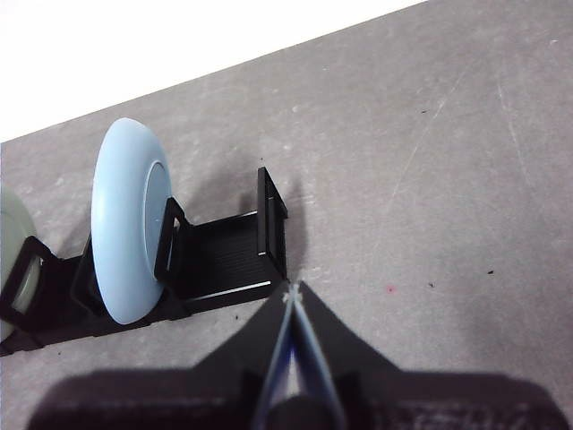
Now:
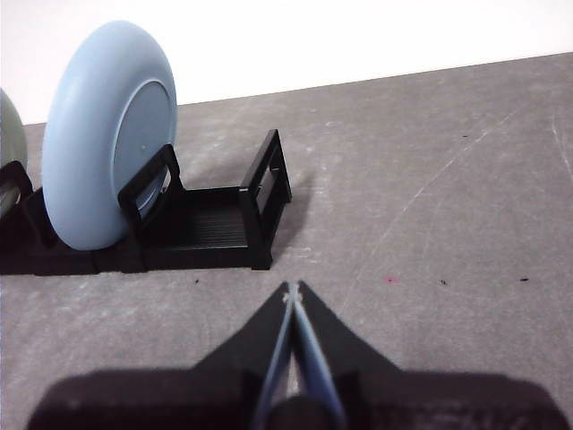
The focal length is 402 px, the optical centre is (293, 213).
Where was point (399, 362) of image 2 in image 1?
[412, 364]
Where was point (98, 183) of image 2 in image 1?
[142, 279]
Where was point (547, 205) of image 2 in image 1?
[501, 190]
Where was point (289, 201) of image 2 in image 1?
[286, 216]
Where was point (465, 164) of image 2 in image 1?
[428, 149]
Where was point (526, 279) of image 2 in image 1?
[492, 271]
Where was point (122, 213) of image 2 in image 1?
[159, 282]
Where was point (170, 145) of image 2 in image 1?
[171, 198]
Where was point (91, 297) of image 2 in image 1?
[155, 349]
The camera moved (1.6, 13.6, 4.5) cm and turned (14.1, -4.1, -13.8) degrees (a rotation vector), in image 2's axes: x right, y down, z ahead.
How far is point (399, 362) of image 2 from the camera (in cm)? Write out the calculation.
Same point in image 1: (412, 364)
Lens distortion: small
With the camera's turn undone = (412, 364) rotated by (-14.1, 4.1, 13.8) degrees = (404, 530)
Disparity in y = 530 - 362 = 168 px
Pixels from centre = 530 - 213 = 317 px
Depth = (focal length * move down - pixels from centre * move ahead) / disparity = (402 * 13.6 - 317 * 4.5) / 168 = (5467.2 - 1426.5) / 168 = 4040.7 / 168 = 24.1 cm
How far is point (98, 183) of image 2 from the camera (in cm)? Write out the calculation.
Same point in image 1: (142, 279)
Lens distortion: small
With the camera's turn undone = (142, 279) rotated by (-14.1, 4.1, 13.8) degrees = (142, 346)
Disparity in y = 346 - 183 = 163 px
Pixels from centre = 346 - 213 = 133 px
Depth = (focal length * move down - pixels from centre * move ahead) / disparity = (402 * 13.6 - 133 * 4.5) / 163 = (5467.2 - 598.5) / 163 = 4868.7 / 163 = 29.9 cm
